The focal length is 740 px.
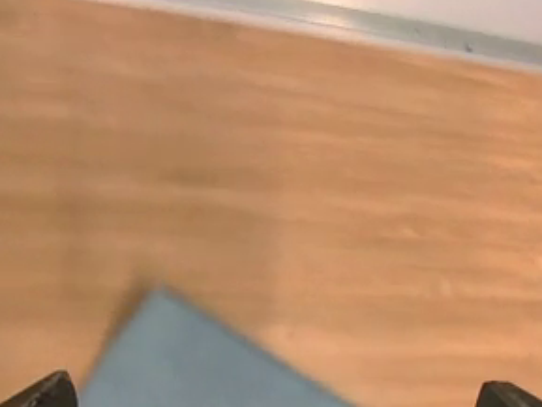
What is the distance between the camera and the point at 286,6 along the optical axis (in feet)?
0.86

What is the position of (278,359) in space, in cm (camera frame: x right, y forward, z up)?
(0.3, 25.0, -5.4)

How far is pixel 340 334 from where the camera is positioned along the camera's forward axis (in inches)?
10.20

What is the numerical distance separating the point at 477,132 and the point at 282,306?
0.10 metres

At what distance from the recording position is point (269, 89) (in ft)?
0.84

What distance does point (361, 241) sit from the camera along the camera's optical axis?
26.4 centimetres

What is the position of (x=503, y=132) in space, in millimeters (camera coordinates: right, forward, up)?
(90, 287, 27)

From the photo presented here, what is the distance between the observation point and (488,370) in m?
0.28

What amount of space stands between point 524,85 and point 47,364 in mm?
204

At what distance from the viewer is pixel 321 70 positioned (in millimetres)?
263

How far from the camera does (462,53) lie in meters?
0.28

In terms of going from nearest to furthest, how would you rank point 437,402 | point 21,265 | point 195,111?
point 21,265, point 195,111, point 437,402

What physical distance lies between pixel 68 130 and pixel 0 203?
3.0 cm

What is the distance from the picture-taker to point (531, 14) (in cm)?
29.7

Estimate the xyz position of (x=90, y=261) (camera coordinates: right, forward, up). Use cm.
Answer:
(-5.7, 23.3, -1.9)

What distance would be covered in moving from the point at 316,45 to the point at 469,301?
0.11 metres

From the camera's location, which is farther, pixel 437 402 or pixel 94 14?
pixel 437 402

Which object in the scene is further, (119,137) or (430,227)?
(430,227)

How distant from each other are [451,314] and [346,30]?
11.1cm

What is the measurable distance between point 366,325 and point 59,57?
0.446ft

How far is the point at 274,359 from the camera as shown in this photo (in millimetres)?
250

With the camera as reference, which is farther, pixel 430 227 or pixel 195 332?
pixel 430 227

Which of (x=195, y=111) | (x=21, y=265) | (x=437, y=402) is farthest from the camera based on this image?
(x=437, y=402)
